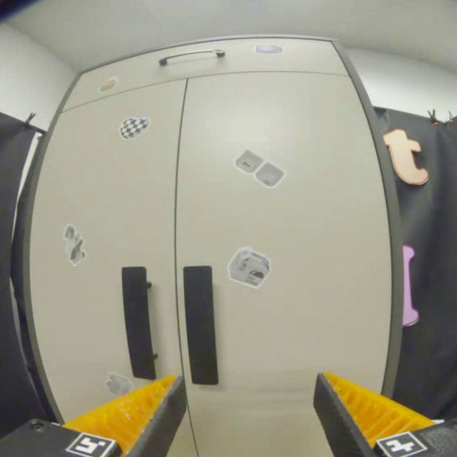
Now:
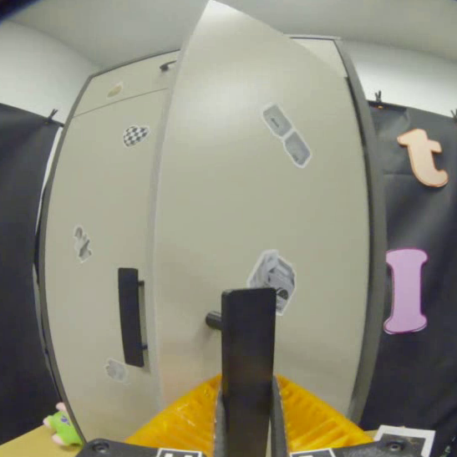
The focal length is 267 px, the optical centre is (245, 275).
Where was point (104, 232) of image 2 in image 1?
[101, 231]
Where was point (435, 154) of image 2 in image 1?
[415, 153]
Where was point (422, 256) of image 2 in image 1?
[410, 252]
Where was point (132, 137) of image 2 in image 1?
[130, 129]
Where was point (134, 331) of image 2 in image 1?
[141, 338]
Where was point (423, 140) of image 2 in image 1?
[403, 140]
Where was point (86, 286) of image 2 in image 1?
[80, 292]
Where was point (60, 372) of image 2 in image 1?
[52, 391]
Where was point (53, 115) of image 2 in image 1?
[30, 119]
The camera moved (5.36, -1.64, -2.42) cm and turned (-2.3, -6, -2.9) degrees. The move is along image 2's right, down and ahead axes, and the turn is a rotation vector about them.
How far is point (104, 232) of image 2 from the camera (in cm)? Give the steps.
In image 1: (101, 231)
Lens distortion: too large to triangulate
Depth by eye ≈ 34.6 cm
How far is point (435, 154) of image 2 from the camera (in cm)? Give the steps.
In image 1: (415, 153)
Lens distortion: too large to triangulate
Depth by eye ≈ 70.3 cm
